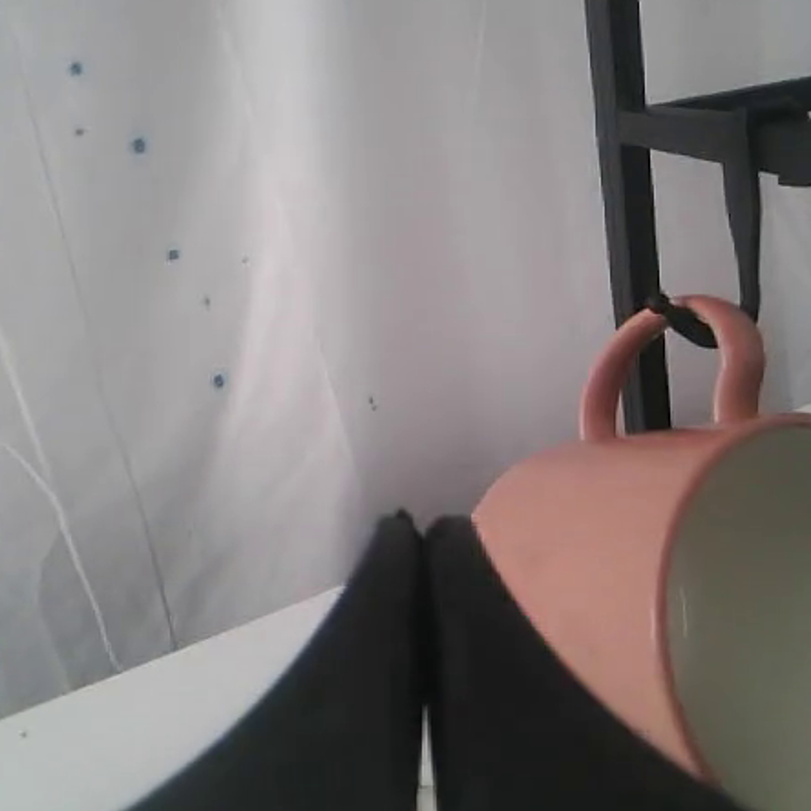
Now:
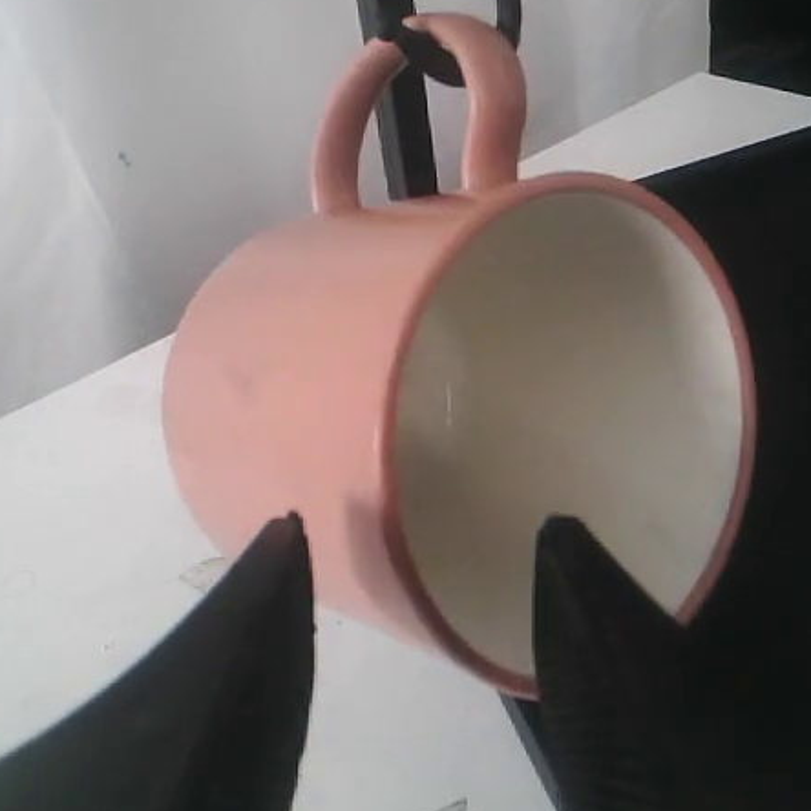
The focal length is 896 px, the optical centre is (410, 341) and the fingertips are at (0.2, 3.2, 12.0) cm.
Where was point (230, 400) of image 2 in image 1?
[522, 573]
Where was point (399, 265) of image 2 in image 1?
[662, 476]
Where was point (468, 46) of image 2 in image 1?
[720, 319]
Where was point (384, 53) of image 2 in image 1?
[651, 321]
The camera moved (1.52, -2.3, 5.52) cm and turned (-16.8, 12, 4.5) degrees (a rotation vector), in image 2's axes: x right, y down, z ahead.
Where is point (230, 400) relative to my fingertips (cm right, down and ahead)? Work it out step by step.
Same point in image 1: (522, 573)
Lens distortion: small
Without the rotation = (522, 573) rotated by (16.8, -12, -4.5) degrees = (339, 302)
Shift in x = 339 − 230 = 109 px
Pixels from centre = 339 − 410 = -71 px
Depth = (focal length × move right − pixels from centre × move ahead) / shift = (896 × 1.52 − (-71) × 5.52) / 109 = (1361.92 − (-391.92)) / 109 = 1753.84 / 109 = 16.1 cm
Right of the camera = (x − centre x) × depth / focal length = (230 − 410) × 16.1 / 896 = -3.2 cm
Down from the camera = (y − centre y) × depth / focal length = (400 − 341) × 16.1 / 896 = 1.1 cm
Offset = (right, down, depth) − fingertips = (-3.2, 1.1, 16.1) − (0.2, 3.2, 12.0) = (-3.4, -2.1, 4.1) cm
If I closed now, would that point be between the fingertips? no
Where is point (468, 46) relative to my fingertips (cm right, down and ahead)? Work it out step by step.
Same point in image 1: (720, 319)
Lens distortion: small
Without the rotation = (720, 319) rotated by (16.8, -12, -4.5) degrees = (518, 36)
Shift in x = 518 − 468 = 50 px
Pixels from centre = 518 − 410 = 108 px
Depth = (focal length × move right − pixels from centre × move ahead) / shift = (896 × 1.52 − 108 × 5.52) / 50 = (1361.92 − 596.16) / 50 = 765.76 / 50 = 15.3 cm
Right of the camera = (x − centre x) × depth / focal length = (468 − 410) × 15.3 / 896 = 1.0 cm
Down from the camera = (y − centre y) × depth / focal length = (46 − 341) × 15.3 / 896 = -5.0 cm
Offset = (right, down, depth) − fingertips = (1.0, -5.0, 15.3) − (0.2, 3.2, 12.0) = (0.8, -8.2, 3.3) cm
If I closed now, would that point be between the fingertips? no
